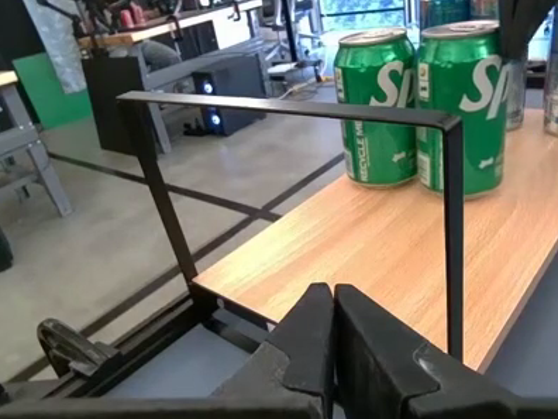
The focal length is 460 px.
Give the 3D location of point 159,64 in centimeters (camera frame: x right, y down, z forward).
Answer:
(-84.8, -103.3, 331.1)

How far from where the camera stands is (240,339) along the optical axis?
13.13 inches

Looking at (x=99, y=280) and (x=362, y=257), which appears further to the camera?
(x=99, y=280)

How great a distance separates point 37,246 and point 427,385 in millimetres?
2704

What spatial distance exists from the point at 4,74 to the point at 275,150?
4.911 ft

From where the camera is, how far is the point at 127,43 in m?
3.04

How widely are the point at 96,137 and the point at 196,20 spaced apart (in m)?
1.31

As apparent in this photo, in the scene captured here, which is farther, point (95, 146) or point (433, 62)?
point (95, 146)

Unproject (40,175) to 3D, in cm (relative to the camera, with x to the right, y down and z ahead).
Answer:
(-135.4, -19.0, 261.6)

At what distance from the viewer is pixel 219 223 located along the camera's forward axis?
7.176ft

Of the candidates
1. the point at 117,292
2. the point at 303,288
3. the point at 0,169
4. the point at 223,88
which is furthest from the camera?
the point at 223,88

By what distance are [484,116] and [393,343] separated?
0.28 meters

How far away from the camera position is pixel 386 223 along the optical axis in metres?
0.34

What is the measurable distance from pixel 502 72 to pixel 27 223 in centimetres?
290.1

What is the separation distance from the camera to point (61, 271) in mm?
2146

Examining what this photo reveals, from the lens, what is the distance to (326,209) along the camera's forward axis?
37.4 centimetres

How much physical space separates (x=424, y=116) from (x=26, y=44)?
4331 millimetres

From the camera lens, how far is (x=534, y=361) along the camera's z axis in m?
0.26

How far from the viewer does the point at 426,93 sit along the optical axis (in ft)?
1.07

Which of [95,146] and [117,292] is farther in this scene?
[95,146]

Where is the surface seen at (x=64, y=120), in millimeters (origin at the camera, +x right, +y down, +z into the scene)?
(-1810, -745, 3902)

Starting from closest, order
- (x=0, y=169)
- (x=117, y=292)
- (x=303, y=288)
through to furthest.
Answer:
(x=303, y=288)
(x=117, y=292)
(x=0, y=169)

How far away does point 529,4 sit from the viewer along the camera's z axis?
289 millimetres
